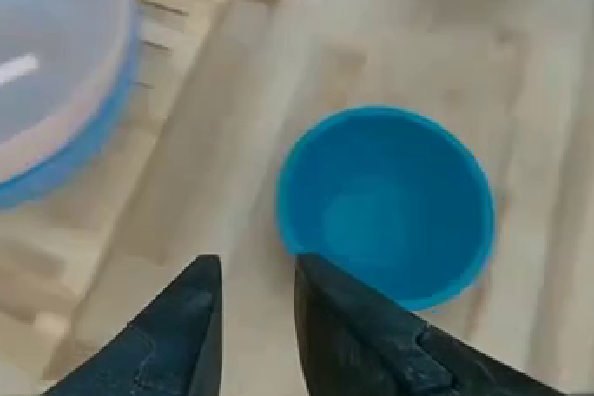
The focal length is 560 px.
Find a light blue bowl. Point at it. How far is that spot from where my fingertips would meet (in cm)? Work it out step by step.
Where the fingertips would meet: pixel (266, 283), depth ≈ 11.0 cm
Light blue bowl: pixel (386, 207), depth ≈ 46.2 cm
Ahead = object depth - fingertip depth = 46.2 - 11.0 = 35.2 cm
Right of the fingertips ≈ 13.1 cm
Down from the fingertips ≈ 0.0 cm
Straight-line distance = sqrt(ahead^2 + right^2 + down^2) = sqrt(35.2^2 + 13.1^2 + 0.0^2) = 37.6 cm
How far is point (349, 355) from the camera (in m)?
0.075
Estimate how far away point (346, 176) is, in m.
0.461
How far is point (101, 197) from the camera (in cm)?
29.5
